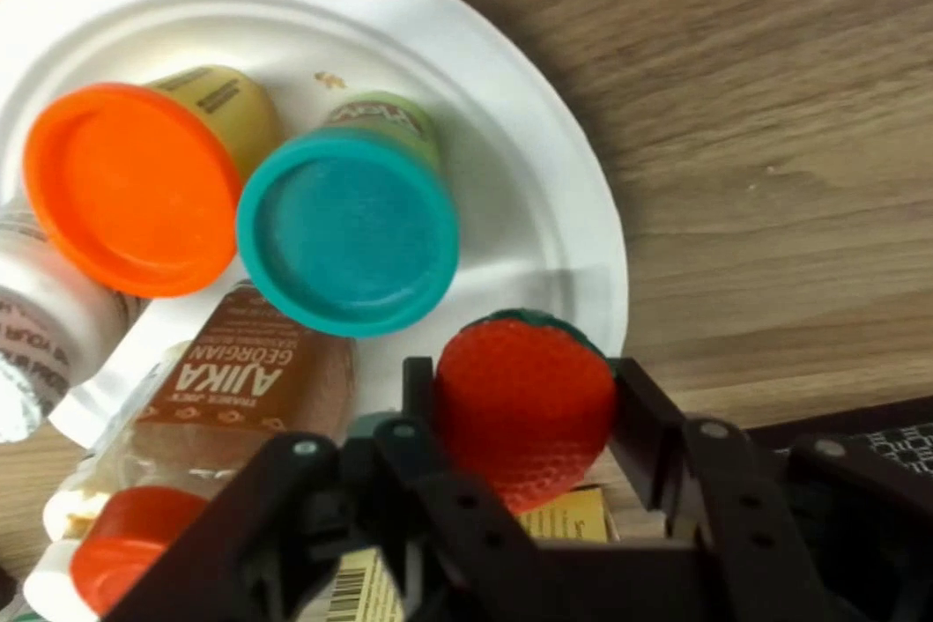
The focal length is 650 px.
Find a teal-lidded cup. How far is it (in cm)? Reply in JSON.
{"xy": [348, 224], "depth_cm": 14.4}
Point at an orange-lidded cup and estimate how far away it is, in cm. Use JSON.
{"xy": [144, 151], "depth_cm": 14.3}
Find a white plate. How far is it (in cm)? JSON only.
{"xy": [398, 39], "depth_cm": 15.6}
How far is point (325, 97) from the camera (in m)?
0.182
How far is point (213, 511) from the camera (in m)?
0.099
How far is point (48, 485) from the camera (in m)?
0.314
